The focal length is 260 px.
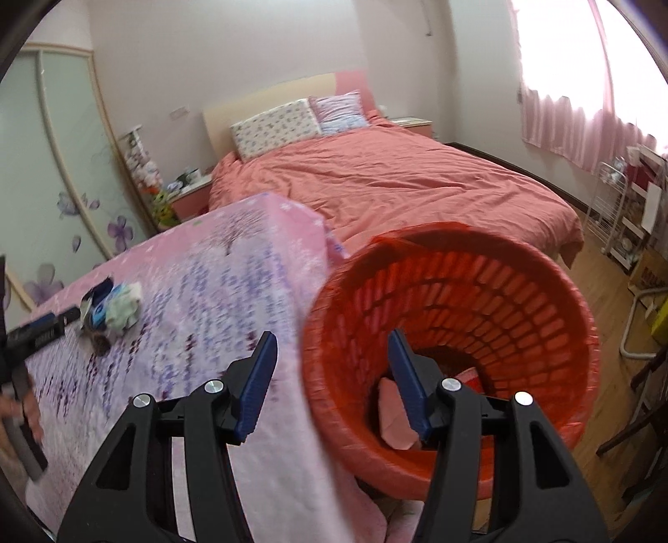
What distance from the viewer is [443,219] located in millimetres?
698

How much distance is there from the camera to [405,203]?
0.824m

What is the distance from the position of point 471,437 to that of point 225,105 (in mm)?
2321

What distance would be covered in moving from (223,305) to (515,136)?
2.714 meters

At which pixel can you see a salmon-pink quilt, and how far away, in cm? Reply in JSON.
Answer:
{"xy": [388, 175], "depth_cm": 105.5}

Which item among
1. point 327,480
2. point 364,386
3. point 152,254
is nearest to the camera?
point 327,480

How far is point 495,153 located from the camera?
208.2cm

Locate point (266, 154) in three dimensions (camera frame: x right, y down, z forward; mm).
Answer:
(-506, -883, 1741)

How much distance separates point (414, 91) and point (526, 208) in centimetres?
219.6

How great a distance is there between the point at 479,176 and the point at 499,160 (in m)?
1.755

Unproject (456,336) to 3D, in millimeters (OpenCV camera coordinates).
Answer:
(193, 101, 363)

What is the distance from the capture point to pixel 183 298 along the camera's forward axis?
262 mm

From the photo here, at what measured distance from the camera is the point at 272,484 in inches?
4.43

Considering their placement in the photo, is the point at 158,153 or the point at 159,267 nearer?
the point at 159,267

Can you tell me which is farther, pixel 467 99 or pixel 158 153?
pixel 467 99

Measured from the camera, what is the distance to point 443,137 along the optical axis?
2.518m

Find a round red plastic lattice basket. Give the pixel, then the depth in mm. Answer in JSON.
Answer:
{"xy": [522, 292], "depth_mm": 244}

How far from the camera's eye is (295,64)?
166.4 cm

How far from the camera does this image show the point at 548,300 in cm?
20.2
